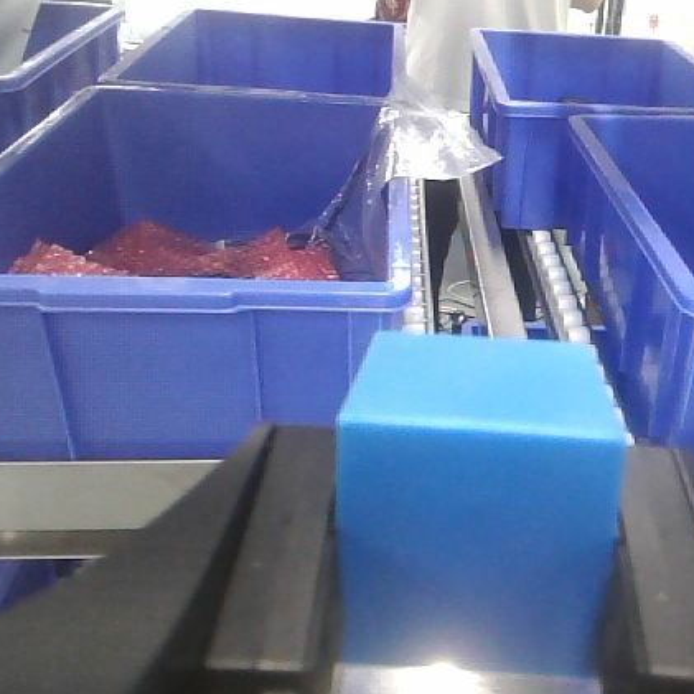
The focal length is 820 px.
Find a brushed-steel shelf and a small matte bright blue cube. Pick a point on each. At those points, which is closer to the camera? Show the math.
Brushed-steel shelf: at (63, 497), depth ≈ 61.8 cm
Small matte bright blue cube: at (477, 503), depth ≈ 9.4 cm
Compare the depths: 9.4 < 61.8
Closer: small matte bright blue cube
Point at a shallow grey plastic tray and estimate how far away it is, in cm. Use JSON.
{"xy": [0, 23], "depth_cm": 120.2}
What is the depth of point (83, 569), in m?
0.08
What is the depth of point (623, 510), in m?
0.10
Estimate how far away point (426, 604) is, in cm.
10.4
